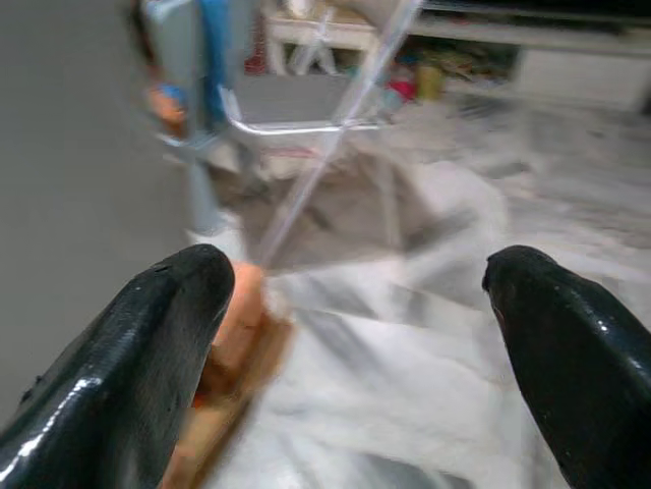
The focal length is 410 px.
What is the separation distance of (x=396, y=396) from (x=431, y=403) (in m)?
0.073

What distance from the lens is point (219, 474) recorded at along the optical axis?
2.466 feet

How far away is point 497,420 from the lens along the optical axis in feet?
2.689

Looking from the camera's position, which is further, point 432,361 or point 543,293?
point 432,361

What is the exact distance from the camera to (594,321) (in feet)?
0.218

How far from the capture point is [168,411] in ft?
0.236

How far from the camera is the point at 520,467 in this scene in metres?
0.768

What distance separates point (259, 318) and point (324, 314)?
0.184 metres

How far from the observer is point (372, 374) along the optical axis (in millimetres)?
882

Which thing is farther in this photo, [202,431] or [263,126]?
[263,126]

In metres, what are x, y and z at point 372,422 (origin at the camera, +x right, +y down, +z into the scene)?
(0.095, 0.359, 0.815)

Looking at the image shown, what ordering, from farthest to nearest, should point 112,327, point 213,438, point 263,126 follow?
point 263,126
point 213,438
point 112,327

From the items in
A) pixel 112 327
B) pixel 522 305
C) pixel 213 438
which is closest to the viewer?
pixel 112 327

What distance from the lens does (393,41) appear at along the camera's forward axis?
0.802 metres

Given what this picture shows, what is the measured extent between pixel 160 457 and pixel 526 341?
0.240ft

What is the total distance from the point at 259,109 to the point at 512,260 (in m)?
0.929

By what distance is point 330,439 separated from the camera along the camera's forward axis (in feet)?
2.605

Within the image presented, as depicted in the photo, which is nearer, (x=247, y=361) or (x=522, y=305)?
(x=522, y=305)

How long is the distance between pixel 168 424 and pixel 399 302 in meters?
0.980

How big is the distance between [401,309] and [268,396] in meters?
0.375

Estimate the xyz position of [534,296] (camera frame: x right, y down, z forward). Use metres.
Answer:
(0.041, 0.011, 0.081)

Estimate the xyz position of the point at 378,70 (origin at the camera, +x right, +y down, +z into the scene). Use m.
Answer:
(0.108, -0.340, 0.824)

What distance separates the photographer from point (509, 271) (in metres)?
0.091
